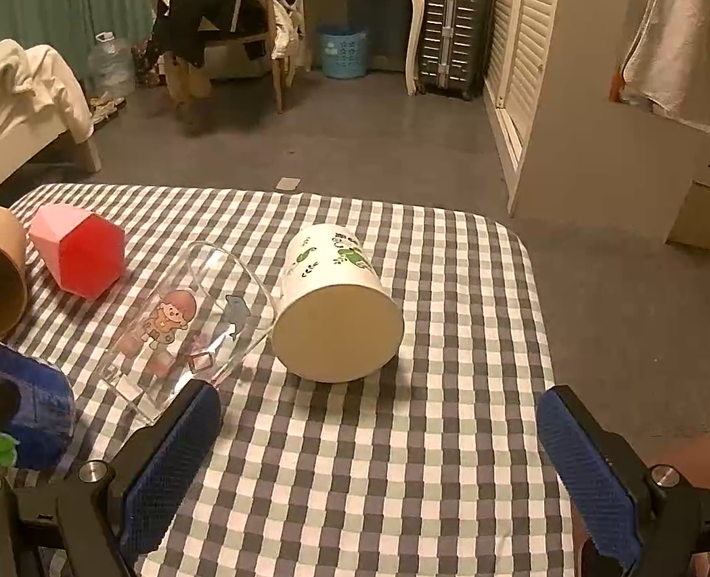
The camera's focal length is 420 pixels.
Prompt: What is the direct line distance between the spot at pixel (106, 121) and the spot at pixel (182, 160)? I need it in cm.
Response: Approximately 93 cm.

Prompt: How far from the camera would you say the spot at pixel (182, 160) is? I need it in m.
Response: Approximately 1.55 m.

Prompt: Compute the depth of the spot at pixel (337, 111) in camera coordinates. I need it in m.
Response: Approximately 1.90 m.

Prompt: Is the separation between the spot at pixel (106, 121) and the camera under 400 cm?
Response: Yes.

